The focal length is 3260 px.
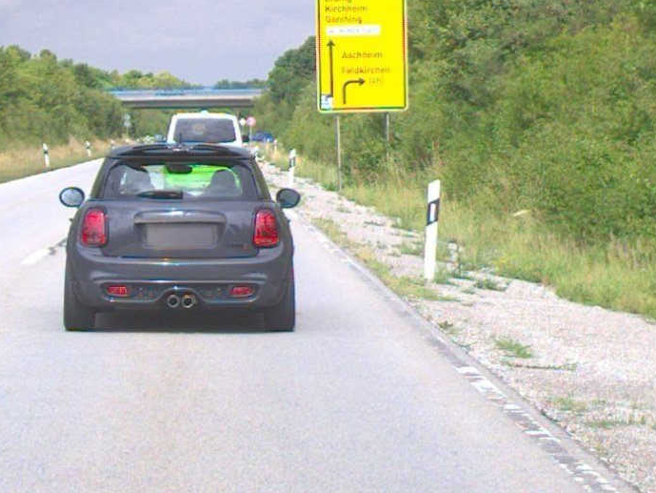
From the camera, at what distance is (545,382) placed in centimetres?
1962

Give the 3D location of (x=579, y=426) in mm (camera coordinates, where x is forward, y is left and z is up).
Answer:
(16287, -1249, -888)

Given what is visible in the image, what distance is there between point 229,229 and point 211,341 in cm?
134

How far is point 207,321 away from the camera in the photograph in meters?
24.5

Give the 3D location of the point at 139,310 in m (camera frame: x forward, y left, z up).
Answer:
(25.70, 1.48, -0.50)

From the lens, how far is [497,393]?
18.3m

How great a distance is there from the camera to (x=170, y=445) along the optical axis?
1527 cm

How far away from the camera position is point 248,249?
23199mm

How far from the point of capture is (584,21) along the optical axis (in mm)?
65155

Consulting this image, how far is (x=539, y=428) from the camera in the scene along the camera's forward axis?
16132mm

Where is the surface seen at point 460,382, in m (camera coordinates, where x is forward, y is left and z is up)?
(18.84, -0.76, -0.78)

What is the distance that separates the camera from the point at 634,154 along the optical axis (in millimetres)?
42996

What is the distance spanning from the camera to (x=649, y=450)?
15829mm
